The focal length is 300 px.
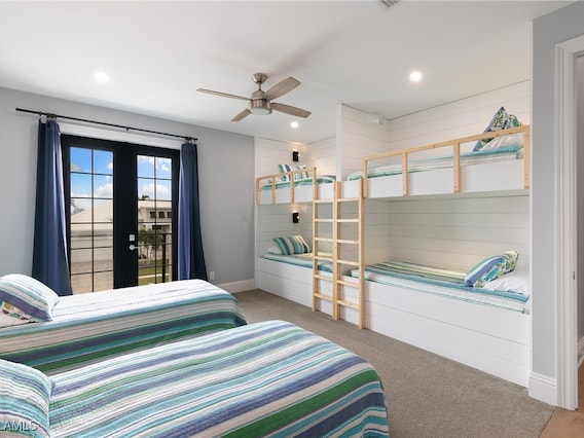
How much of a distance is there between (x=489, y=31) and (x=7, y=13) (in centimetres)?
356

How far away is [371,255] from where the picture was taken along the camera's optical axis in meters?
4.26

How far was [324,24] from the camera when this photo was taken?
2.26 m

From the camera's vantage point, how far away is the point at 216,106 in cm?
393

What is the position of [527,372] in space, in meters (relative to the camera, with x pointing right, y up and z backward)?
(1.79, -1.16, -2.26)

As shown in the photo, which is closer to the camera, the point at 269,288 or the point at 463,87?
the point at 463,87

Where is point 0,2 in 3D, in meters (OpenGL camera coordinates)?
(-1.95, 1.45, -2.03)

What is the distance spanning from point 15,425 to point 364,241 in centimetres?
337

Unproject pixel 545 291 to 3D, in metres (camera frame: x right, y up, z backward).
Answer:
(1.76, -0.50, -2.08)

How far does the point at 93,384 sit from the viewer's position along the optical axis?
130 centimetres

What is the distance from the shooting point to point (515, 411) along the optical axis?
1.98 m

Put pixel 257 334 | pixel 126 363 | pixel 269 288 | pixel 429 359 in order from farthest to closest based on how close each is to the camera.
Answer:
pixel 269 288 > pixel 429 359 > pixel 257 334 > pixel 126 363

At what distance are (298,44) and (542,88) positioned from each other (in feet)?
6.02

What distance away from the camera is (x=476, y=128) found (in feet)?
11.7

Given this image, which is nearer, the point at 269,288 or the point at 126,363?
the point at 126,363

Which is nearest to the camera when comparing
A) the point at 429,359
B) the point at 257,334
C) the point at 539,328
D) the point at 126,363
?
the point at 126,363

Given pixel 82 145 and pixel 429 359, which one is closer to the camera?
pixel 429 359

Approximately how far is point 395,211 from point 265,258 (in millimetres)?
2277

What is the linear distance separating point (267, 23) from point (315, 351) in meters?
2.28

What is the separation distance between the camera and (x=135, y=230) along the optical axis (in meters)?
4.26

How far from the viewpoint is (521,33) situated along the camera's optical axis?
92.5 inches

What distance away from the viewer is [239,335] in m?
1.75

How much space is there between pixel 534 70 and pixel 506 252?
1786mm
